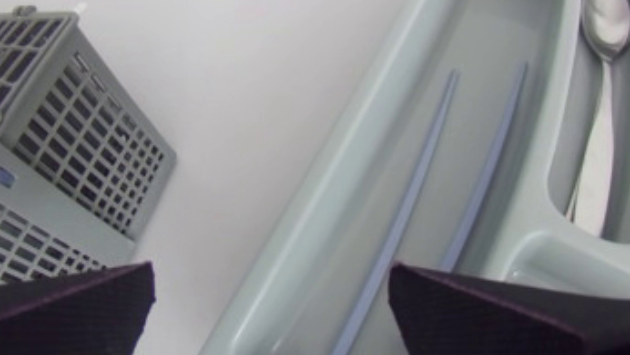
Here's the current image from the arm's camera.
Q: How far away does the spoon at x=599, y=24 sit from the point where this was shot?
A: Around 0.216 meters
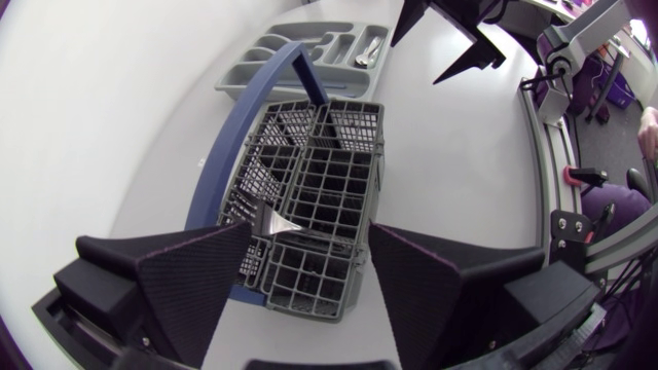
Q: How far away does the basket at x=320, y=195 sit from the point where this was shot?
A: Around 0.207 meters
